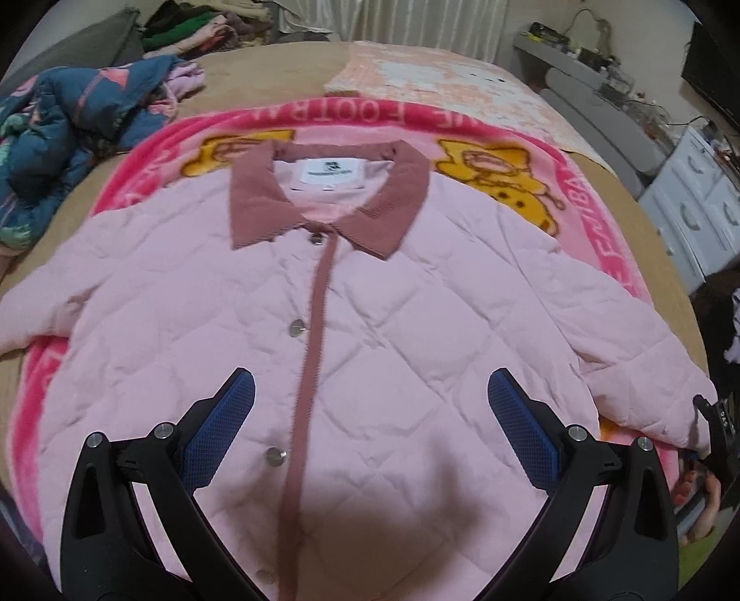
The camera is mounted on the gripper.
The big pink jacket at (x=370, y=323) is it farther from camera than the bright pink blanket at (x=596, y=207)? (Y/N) N.
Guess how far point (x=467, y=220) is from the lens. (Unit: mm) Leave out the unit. 284
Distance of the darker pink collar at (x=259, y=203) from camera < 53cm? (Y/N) Y.
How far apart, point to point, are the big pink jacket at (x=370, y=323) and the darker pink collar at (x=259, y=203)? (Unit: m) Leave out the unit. 0.173
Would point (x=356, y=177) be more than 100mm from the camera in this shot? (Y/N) Y.
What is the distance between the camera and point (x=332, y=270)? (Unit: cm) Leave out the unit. 24.9
